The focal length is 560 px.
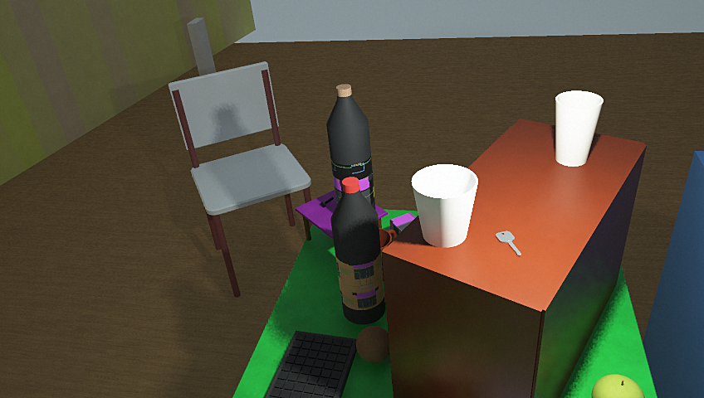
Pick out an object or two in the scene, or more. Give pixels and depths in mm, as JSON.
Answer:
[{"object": "cup", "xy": [575, 125], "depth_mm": 898}, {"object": "ball", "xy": [373, 344], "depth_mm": 1007}, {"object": "bottle", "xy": [358, 255], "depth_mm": 1033}]

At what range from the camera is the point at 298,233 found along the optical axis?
9.142 feet

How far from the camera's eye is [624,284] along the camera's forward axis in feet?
3.794

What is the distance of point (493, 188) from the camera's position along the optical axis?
0.911 metres

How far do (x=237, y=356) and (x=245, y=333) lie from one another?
0.119m

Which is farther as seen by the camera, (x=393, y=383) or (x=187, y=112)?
(x=187, y=112)

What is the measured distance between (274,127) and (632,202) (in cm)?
177.3

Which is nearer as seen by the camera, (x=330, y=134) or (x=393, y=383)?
(x=393, y=383)

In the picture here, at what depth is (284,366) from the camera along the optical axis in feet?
3.400

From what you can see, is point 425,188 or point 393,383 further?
point 393,383

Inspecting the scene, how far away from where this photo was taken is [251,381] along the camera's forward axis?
1034 mm

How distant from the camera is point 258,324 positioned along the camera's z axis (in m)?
2.280

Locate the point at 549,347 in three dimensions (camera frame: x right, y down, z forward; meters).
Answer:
(0.265, 0.199, 0.755)

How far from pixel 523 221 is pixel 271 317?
0.580 m

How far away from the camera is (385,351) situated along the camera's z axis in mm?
1013

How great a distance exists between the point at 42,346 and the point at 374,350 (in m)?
1.855

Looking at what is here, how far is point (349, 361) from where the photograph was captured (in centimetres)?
103.6

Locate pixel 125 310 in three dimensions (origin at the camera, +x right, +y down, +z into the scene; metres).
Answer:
(-0.976, 0.482, 2.425)
